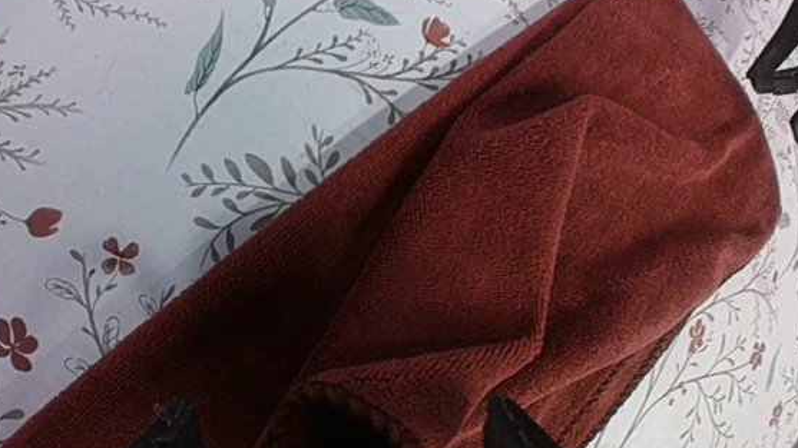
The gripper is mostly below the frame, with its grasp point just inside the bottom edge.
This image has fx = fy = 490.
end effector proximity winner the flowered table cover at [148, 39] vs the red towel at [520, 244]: the red towel
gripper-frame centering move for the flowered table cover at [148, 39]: left: 6.2 cm, up: 6.6 cm
